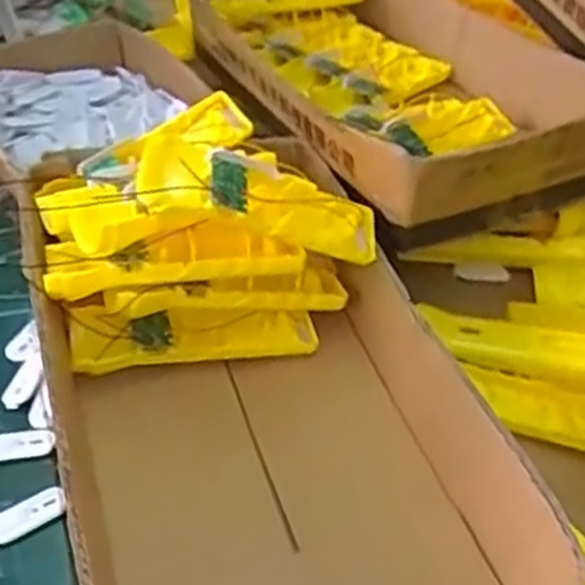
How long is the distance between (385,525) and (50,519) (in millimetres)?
198

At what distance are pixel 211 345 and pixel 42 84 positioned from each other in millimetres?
373

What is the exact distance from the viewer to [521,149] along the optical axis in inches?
22.33

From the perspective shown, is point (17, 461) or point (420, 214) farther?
point (420, 214)

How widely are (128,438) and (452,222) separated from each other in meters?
0.273

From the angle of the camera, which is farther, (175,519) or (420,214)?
(420,214)

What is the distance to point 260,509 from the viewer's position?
46.1cm

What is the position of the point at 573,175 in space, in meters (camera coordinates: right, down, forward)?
(0.211, -0.088, 0.615)

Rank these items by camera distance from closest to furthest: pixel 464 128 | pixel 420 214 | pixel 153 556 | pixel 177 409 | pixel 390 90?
pixel 153 556
pixel 177 409
pixel 420 214
pixel 464 128
pixel 390 90

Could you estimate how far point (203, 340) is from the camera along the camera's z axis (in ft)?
1.806

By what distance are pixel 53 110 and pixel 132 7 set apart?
255mm

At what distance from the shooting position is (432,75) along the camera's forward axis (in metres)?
0.800

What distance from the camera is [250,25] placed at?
83.5 cm

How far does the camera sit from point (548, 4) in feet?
2.425

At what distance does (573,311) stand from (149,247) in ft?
1.060

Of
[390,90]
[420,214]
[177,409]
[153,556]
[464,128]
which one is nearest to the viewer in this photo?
[153,556]

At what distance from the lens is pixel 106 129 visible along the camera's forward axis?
0.741 metres

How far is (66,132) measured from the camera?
0.738 meters

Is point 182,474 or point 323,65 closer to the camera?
point 182,474

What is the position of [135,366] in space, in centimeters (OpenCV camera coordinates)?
(-10.3, 4.9, 54.0)

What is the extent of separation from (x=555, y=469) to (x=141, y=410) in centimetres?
26.8

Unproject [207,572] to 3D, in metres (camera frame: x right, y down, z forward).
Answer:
(-0.047, 0.156, 0.457)

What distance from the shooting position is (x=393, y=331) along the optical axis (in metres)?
0.548
